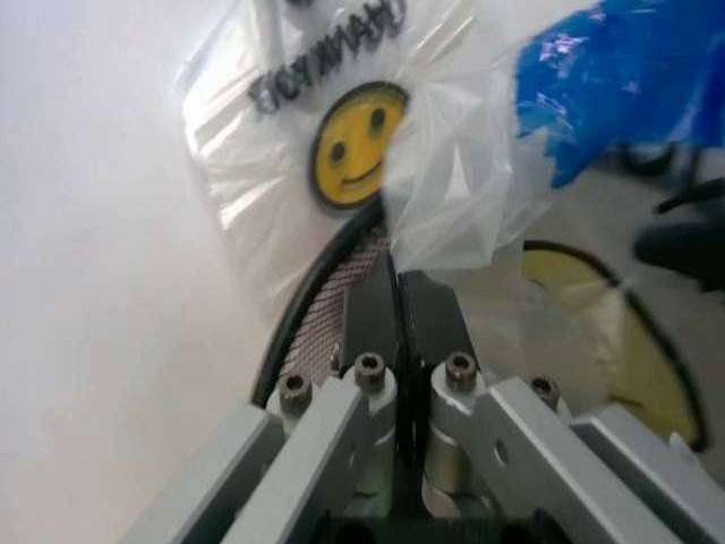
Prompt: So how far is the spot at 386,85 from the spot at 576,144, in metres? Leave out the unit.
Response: 0.287

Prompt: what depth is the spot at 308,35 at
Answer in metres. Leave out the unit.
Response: 0.358

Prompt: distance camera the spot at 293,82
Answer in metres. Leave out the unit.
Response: 0.358

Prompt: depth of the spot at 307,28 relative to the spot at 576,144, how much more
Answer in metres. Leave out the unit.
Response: 0.219

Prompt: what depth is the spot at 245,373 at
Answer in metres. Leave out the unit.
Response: 0.446

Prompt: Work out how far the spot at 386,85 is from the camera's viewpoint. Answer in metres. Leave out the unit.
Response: 0.395

